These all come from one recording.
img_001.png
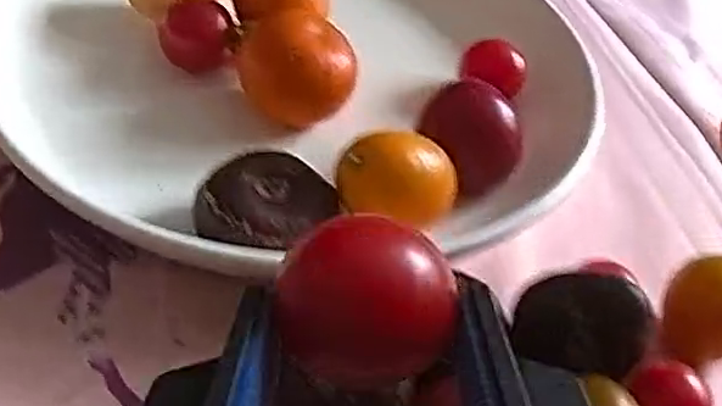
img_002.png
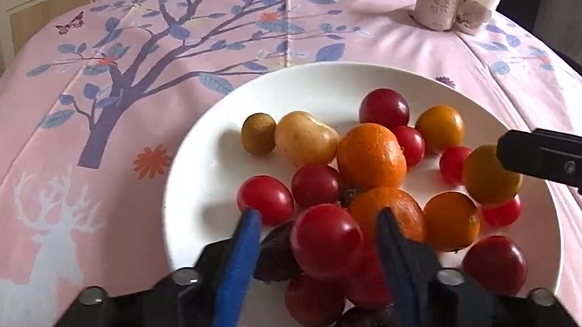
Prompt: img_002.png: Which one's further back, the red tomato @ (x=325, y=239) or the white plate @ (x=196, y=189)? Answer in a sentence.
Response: Seen from the camera, of the red tomato @ (x=325, y=239) and the white plate @ (x=196, y=189) the further one is the white plate.

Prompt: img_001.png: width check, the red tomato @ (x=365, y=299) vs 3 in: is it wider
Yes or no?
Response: no

